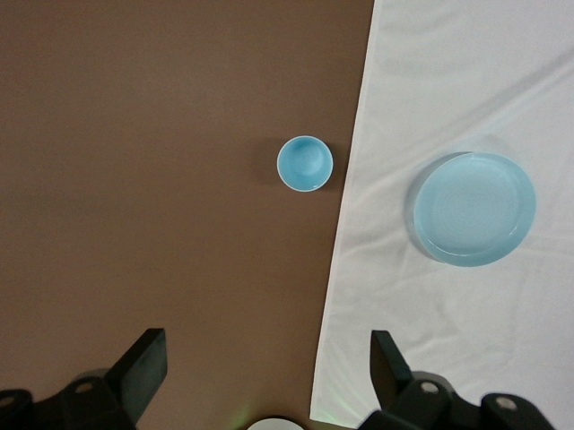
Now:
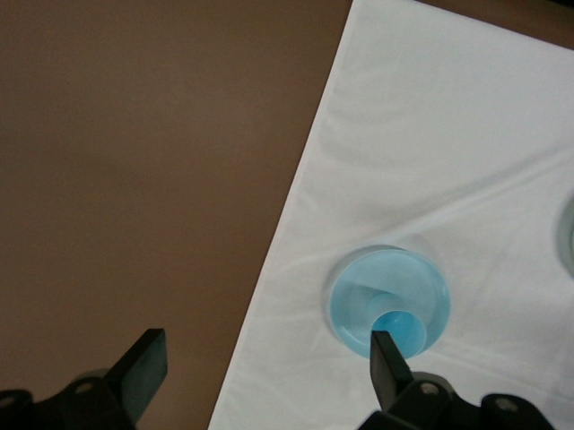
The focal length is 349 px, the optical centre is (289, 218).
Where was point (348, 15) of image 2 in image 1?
out of view
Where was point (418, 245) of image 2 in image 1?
[492, 145]
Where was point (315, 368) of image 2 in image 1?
[408, 287]
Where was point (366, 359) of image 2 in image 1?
[457, 269]
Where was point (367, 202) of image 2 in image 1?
[434, 112]
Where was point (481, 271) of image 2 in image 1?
[561, 158]
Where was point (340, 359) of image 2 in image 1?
[431, 274]
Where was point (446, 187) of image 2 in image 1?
[513, 79]
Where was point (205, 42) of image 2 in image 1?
out of view
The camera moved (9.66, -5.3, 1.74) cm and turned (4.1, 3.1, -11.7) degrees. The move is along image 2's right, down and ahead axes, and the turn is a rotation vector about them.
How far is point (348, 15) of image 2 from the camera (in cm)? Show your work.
Same point in image 1: out of view, so can't triangulate
Depth ≈ 48.3 cm
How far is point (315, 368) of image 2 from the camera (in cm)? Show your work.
Same point in image 1: (408, 287)
Lens distortion: small
Corrected for the turn = (408, 287) rotated by (-4.1, -3.1, 11.7) degrees = (371, 333)
Parallax in x = 371 − 315 = 56 px
Pixels from centre = 371 − 289 = 82 px
Depth = (focal length × move right − pixels from centre × move ahead) / parallax = (349 × 9.66 − 82 × 1.74) / 56 = (3371.34 − 142.68) / 56 = 3228.66 / 56 = 57.7 cm
